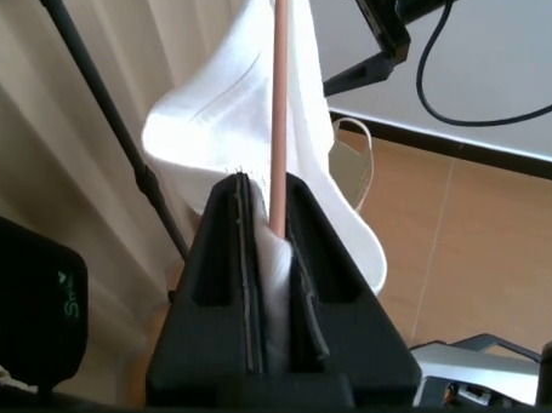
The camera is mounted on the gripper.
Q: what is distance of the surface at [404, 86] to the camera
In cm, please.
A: approx. 152.3 centimeters
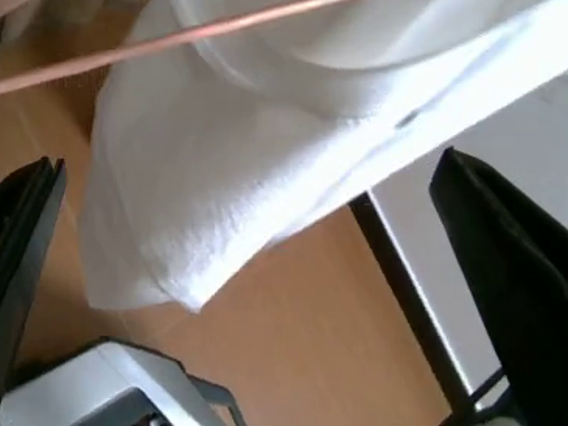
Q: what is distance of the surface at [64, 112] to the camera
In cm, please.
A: approx. 118.4 centimeters
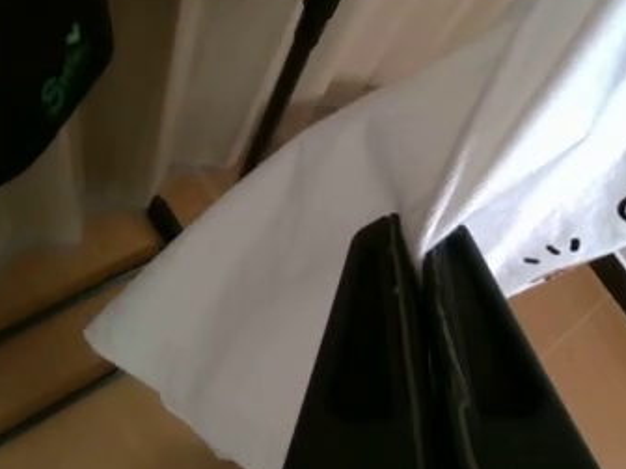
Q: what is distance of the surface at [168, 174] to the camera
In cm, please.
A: approx. 133.3 centimeters
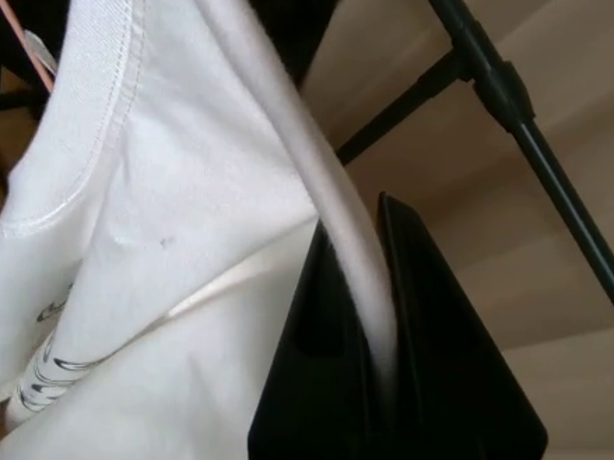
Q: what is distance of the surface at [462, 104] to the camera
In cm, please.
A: approx. 59.2 centimeters
